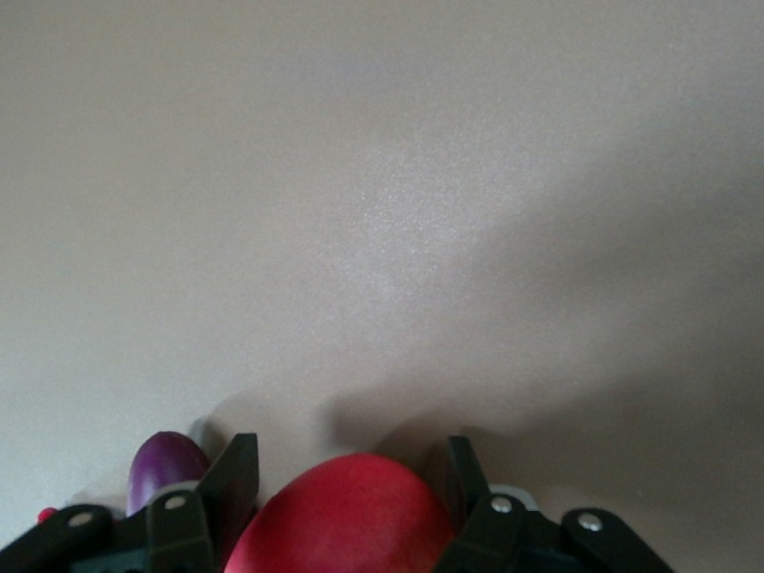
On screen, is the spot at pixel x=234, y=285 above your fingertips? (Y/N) Y.
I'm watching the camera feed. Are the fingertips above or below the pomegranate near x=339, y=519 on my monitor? Above.
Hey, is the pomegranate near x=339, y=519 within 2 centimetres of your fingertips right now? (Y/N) N.
